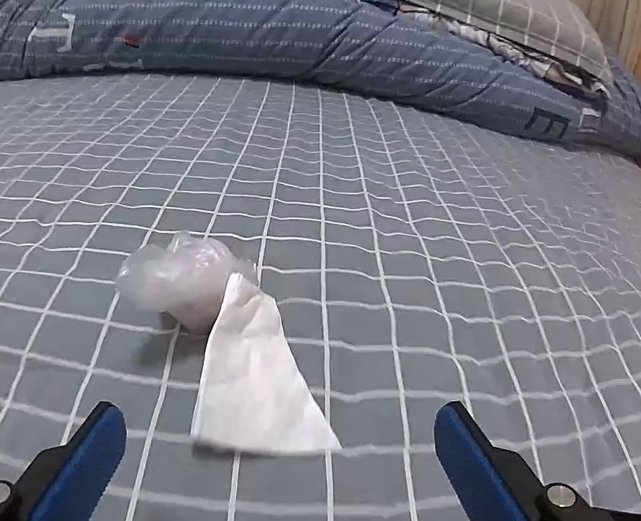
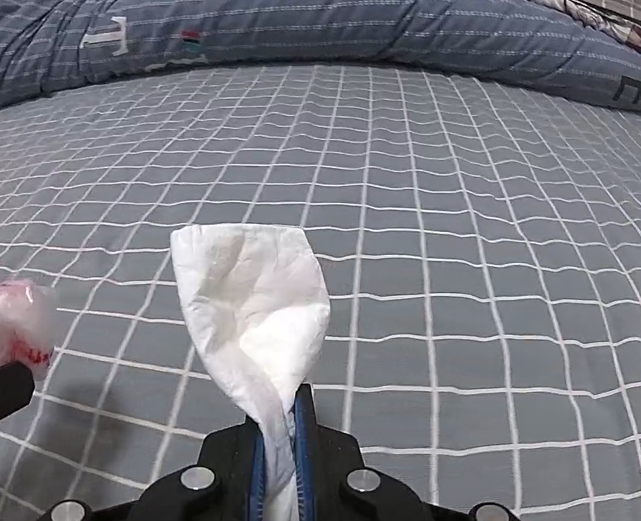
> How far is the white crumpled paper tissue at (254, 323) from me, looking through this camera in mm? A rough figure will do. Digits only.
110
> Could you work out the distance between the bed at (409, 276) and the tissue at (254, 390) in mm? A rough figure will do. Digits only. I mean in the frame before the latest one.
178
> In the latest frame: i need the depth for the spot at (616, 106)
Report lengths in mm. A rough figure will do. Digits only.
655
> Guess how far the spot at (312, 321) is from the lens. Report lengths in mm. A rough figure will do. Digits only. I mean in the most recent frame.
116
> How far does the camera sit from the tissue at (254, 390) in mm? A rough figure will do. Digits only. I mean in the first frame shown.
212
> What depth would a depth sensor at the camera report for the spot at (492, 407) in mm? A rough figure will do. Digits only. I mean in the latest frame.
213
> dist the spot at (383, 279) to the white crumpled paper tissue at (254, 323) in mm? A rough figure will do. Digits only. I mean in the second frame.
193
